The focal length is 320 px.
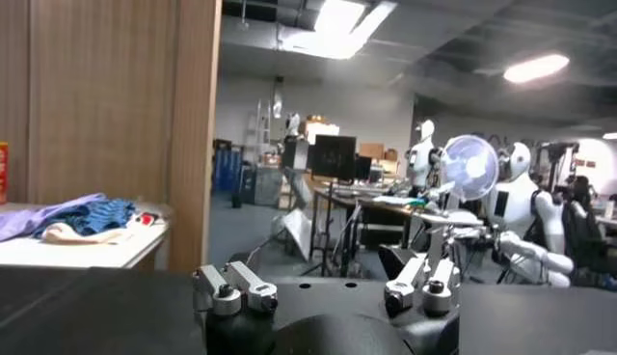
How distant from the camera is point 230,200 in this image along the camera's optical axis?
6467mm

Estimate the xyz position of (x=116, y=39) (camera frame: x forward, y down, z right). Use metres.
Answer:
(1.268, -0.564, -0.782)

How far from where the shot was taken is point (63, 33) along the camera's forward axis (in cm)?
120.0

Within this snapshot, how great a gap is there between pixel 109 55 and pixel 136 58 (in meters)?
0.096

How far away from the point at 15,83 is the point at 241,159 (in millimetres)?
6210

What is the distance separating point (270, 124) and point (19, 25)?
622.6cm

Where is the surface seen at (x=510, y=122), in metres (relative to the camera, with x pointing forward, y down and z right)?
(6.204, -1.099, 3.972)

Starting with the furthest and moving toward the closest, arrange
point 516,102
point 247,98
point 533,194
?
point 247,98 > point 516,102 > point 533,194

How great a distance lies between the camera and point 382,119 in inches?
275.97

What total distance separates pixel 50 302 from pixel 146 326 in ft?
0.540

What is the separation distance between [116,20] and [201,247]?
985 millimetres

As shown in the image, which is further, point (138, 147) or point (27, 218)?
point (138, 147)

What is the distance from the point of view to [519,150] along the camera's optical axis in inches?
73.21

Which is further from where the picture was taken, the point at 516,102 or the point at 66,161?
the point at 516,102

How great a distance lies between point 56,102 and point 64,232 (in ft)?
2.449

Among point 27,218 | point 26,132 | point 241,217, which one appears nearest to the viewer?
point 27,218

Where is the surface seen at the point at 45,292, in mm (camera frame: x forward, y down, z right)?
(493, 179, -415)

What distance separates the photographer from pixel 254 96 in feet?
23.975

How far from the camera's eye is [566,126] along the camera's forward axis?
5.883 m

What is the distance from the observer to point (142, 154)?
1.345 metres

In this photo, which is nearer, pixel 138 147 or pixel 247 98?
pixel 138 147

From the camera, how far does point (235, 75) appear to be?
23.620 ft

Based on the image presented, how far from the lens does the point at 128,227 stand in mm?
865
